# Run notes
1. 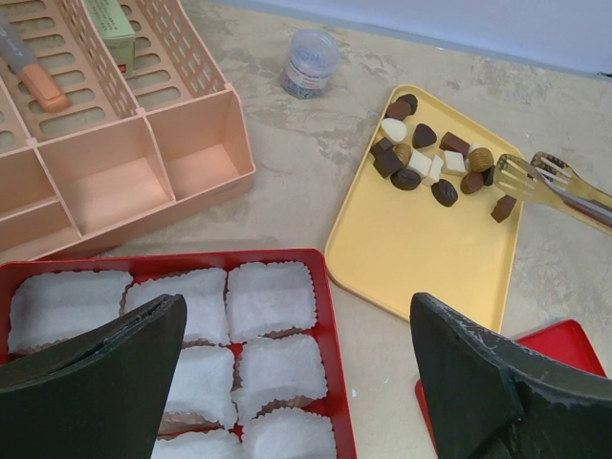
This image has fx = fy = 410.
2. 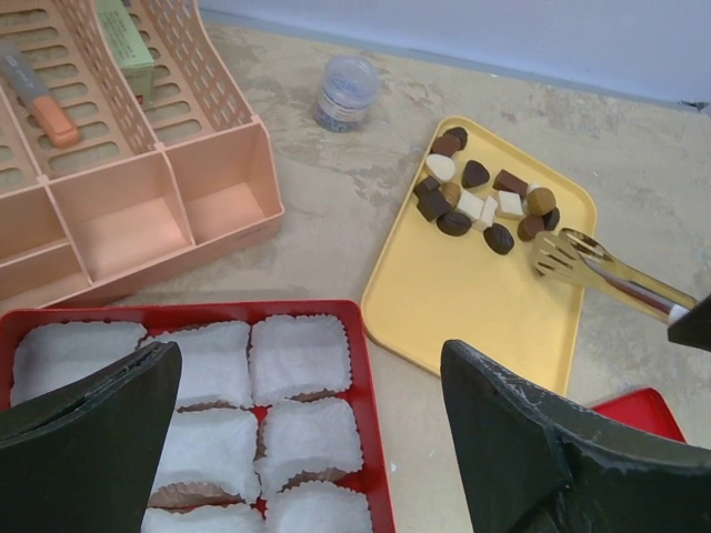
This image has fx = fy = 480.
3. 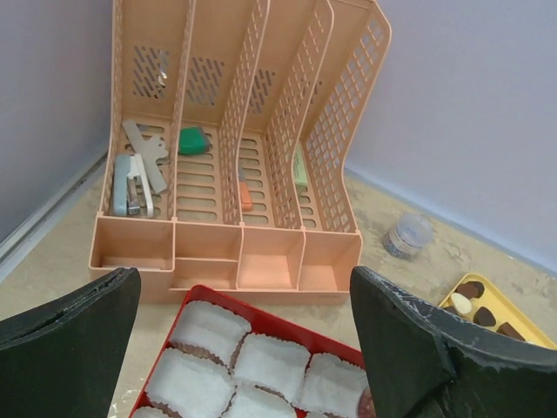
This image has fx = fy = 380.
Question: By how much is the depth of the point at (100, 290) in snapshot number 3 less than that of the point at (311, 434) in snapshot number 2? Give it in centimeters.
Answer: 25 centimetres

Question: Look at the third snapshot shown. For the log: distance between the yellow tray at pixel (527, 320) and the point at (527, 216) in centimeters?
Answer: 19 centimetres

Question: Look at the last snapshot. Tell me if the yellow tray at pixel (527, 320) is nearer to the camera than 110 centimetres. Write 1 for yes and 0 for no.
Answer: 1

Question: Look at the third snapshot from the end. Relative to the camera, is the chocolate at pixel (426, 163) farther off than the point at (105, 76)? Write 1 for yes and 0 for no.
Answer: 1

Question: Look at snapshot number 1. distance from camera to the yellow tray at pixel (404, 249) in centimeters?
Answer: 46 centimetres

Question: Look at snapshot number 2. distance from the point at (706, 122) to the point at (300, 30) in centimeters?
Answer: 65 centimetres

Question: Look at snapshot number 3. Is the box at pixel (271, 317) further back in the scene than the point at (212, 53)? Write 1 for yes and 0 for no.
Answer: 0

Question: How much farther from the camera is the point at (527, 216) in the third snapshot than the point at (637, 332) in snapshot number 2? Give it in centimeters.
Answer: 14 centimetres

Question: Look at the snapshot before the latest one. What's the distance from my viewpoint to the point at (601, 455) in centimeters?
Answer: 6 centimetres

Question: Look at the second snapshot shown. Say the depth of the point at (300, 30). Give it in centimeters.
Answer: 57 centimetres

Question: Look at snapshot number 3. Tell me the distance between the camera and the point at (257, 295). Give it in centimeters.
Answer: 47 centimetres

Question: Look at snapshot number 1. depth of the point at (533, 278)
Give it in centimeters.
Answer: 51 centimetres

